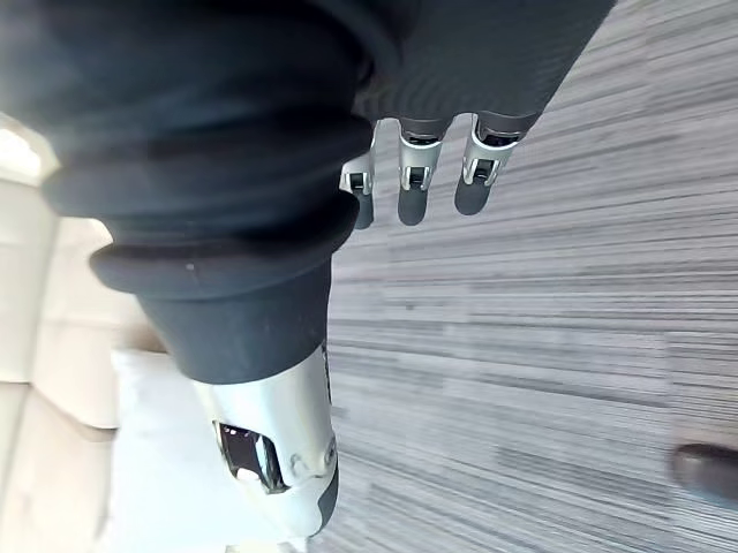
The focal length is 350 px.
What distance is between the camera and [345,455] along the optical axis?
0.720 m

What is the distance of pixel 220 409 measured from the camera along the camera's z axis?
0.071m

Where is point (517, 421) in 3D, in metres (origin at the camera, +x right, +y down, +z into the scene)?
(0.244, 0.204, 0.541)

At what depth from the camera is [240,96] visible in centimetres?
4.4

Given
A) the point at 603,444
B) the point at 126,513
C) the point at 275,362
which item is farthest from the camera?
the point at 126,513

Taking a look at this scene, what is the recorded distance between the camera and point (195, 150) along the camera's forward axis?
0.147 ft

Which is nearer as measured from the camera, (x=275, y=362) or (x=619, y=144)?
(x=275, y=362)

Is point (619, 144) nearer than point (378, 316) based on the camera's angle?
Yes

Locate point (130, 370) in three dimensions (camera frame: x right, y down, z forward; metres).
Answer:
(-0.486, 0.171, 0.739)

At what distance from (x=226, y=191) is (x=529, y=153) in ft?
2.211

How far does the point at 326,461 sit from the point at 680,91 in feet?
2.308

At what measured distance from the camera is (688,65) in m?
0.490

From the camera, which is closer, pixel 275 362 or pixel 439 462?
pixel 275 362

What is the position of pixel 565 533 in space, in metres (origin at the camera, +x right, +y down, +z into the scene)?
(0.282, 0.336, 0.475)

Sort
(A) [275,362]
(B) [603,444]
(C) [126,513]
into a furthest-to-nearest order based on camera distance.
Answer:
1. (C) [126,513]
2. (B) [603,444]
3. (A) [275,362]

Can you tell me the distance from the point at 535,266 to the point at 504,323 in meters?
0.104

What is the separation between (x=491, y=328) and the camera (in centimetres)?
59.0

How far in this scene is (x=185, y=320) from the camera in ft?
0.200

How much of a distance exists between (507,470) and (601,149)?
20.38 inches

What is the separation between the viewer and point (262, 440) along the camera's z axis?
0.072 meters

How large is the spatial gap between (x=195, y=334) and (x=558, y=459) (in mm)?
588

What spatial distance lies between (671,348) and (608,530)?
252mm

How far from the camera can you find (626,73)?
536mm
